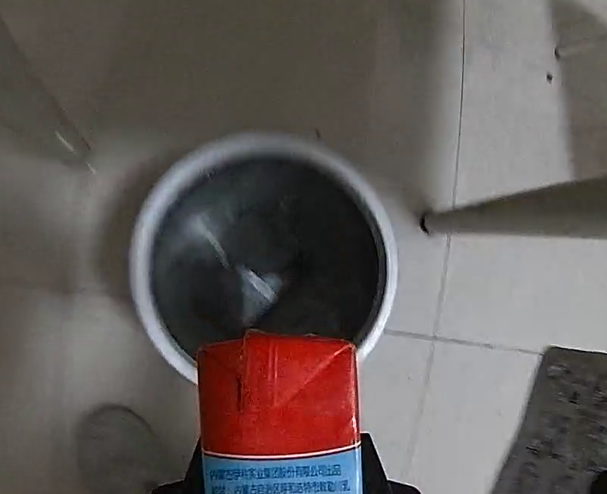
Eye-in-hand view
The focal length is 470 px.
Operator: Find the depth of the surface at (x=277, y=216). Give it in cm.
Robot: 58.9
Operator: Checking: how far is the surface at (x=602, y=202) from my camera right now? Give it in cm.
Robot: 38.4
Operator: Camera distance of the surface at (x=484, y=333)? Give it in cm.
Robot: 71.6
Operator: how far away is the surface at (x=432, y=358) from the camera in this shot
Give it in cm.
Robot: 69.3
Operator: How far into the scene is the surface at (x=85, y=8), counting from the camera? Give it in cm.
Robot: 58.5
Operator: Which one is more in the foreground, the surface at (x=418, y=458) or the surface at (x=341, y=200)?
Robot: surface at (x=341, y=200)
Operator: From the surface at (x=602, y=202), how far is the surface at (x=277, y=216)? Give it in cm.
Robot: 38.3
